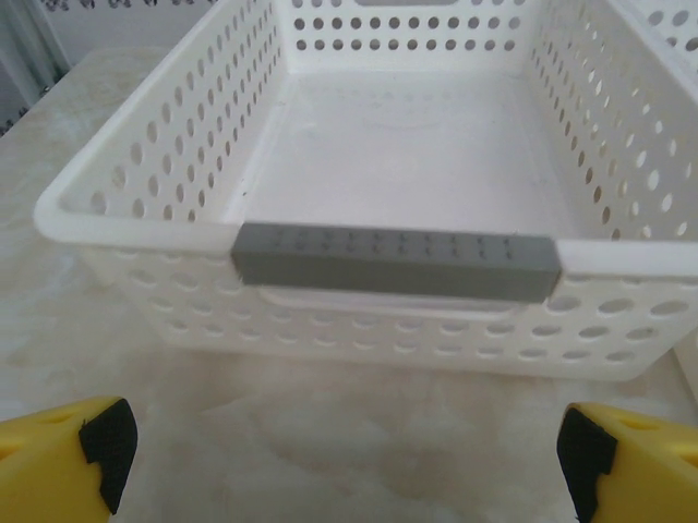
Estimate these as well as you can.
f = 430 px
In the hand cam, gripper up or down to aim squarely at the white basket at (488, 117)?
up

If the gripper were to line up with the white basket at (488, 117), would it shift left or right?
right

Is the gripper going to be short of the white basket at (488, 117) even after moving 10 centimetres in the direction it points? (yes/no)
Yes

